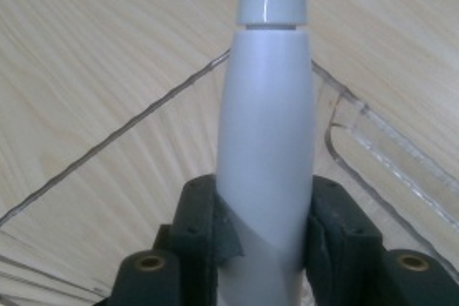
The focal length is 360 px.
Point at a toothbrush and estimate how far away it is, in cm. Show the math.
Position in the image: (266, 118)
Endpoints: (216, 176), (309, 182)
Span in the image = √((309 − 216)² + (182 − 176)²) = 93 px
True span ≈ 2.2 cm
Distance = focal length × true span / span in the image = 360 × 2.2 / 93 = 8.5 cm
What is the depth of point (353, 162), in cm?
20.6
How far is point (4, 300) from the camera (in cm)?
18.3
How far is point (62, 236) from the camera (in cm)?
19.8
